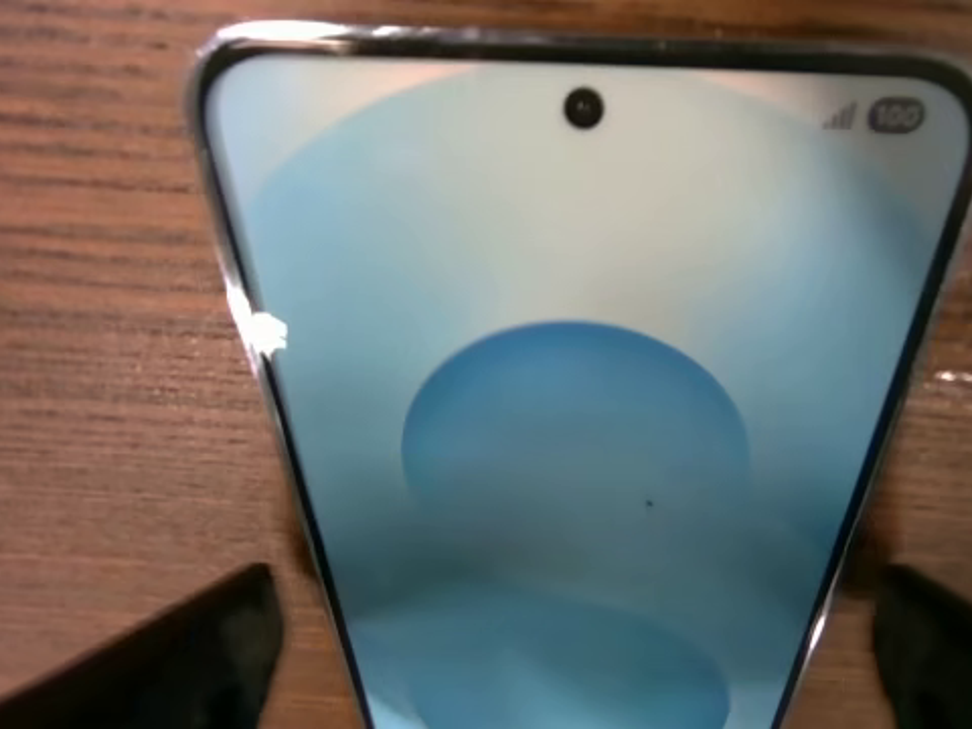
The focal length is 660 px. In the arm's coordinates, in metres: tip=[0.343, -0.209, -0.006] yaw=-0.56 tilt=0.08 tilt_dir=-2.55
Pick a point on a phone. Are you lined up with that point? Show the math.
Phone: at (590, 244)
Spot straight below the gripper: (578, 590)
Error right in the picture ≈ 0.001 m
Error up in the picture ≈ 0.054 m
Picture right, in the arm's axes = (cos(yaw), sin(yaw)) = (cos(-0.56), sin(-0.56)) = (0.847, -0.531)
Picture up, in the arm's axes = (-sin(yaw), cos(yaw)) = (0.531, 0.847)
Move = error right × picture right + error up × picture up = 0.001 × (0.847, -0.531) + 0.054 × (0.531, 0.847) = (0.030, 0.045) m
New position = tip + move = (0.343, -0.209) + (0.030, 0.045) = (0.373, -0.164) m
Distance to move = √(0.030² + 0.045²) = 0.054 m
Lined up (within 0.02 m)? 0.054 ≥ 0.02, so no
